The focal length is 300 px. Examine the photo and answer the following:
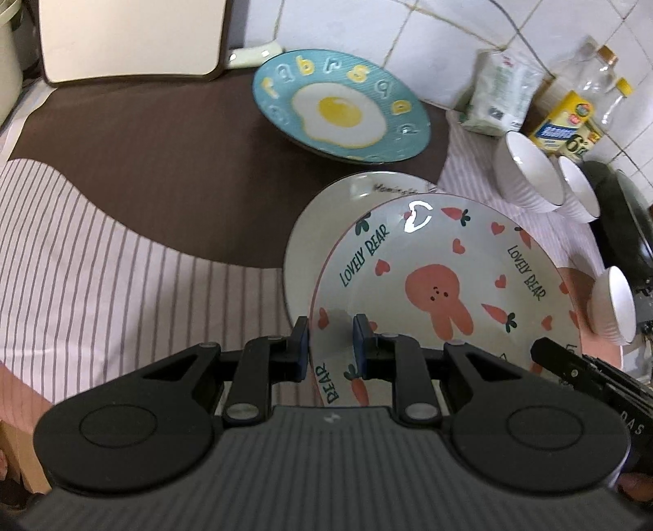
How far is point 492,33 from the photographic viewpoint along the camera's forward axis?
0.961 feet

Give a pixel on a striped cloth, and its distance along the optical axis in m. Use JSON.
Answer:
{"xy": [102, 266], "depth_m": 0.195}

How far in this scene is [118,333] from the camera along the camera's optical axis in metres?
0.181

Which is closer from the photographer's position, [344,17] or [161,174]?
[161,174]

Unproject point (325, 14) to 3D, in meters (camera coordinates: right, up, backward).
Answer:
(-0.005, 0.294, -0.293)

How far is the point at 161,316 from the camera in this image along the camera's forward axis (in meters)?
0.195

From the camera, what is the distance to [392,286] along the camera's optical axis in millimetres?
192

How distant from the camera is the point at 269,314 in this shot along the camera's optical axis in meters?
0.219

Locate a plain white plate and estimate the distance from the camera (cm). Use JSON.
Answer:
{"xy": [327, 229], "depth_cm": 22.7}

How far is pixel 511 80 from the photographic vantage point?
1.084ft

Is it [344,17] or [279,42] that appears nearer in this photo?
[344,17]

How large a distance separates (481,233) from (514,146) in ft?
0.777

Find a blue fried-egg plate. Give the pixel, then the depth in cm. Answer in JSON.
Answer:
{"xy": [339, 110], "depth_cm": 32.3}

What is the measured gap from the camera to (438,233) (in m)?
0.208

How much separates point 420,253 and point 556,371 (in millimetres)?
132

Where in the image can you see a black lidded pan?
(625, 221)

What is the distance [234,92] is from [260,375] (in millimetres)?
322

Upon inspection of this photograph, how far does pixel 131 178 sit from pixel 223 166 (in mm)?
88

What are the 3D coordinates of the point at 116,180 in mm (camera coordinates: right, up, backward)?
(-193, 66, -224)

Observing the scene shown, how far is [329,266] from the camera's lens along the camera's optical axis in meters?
0.167

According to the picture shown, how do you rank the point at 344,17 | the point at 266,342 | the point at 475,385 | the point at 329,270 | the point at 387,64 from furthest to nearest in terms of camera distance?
the point at 387,64
the point at 344,17
the point at 329,270
the point at 266,342
the point at 475,385
